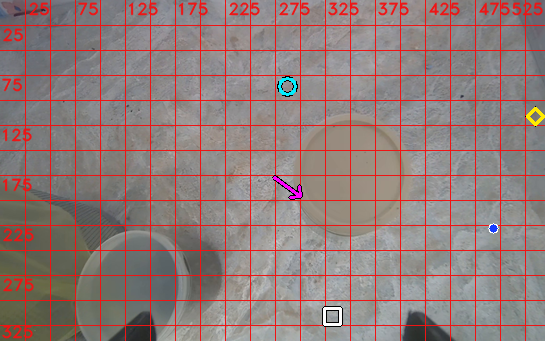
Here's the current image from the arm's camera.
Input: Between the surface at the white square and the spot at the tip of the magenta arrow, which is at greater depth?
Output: The surface at the white square is the farther one.
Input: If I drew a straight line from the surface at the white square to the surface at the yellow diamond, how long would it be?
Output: Approximately 32 cm.
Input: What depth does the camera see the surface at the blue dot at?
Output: About 27 cm from the camera.
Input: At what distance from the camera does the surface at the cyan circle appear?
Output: 35 cm, roughly.
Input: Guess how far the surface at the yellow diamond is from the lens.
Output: It's about 29 cm away.
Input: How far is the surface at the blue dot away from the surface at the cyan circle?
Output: Around 28 cm, point to point.
